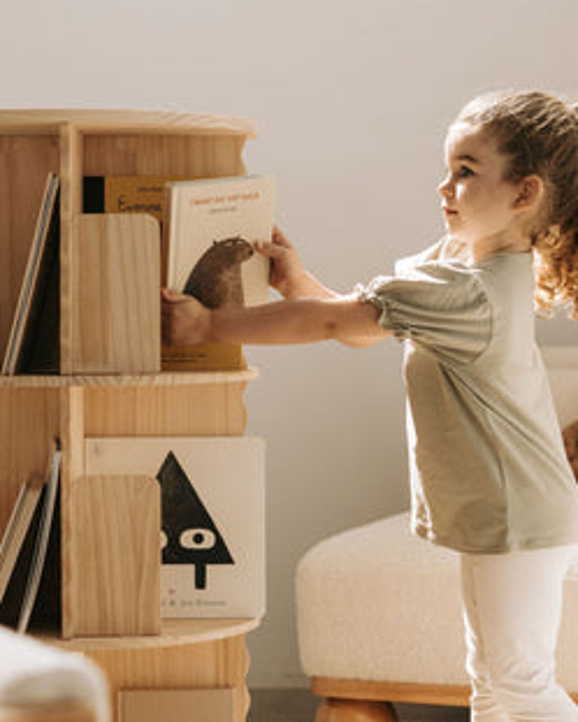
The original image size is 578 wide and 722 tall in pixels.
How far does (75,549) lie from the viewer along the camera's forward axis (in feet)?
6.90

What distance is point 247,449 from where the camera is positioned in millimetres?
2245

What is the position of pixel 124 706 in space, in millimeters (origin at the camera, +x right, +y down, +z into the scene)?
(-218, 457, 2259)

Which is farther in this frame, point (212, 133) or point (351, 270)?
point (351, 270)

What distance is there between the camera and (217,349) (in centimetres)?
228

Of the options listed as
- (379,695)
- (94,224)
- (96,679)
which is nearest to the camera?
(96,679)

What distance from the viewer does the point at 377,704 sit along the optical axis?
289 cm

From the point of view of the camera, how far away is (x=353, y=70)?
11.1 ft

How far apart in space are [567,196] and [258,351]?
3.97 feet

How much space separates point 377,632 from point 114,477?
0.86 meters

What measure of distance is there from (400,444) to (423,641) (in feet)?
2.20

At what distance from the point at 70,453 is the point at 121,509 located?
0.31 ft

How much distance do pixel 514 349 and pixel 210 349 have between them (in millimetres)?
402

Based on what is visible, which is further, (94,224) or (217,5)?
(217,5)

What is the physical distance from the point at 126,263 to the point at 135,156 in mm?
223

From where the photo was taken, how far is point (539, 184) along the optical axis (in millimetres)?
2195

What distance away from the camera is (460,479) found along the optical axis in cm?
217

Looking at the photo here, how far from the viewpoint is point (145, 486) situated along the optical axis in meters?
2.10

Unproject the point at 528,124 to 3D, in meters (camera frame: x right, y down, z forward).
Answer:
(0.31, -0.30, 2.20)

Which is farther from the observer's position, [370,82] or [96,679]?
[370,82]

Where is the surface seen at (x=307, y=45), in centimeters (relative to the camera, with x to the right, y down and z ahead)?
(4, -62, 338)

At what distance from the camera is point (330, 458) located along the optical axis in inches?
134

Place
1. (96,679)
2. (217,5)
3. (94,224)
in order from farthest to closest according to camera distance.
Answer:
(217,5) → (94,224) → (96,679)
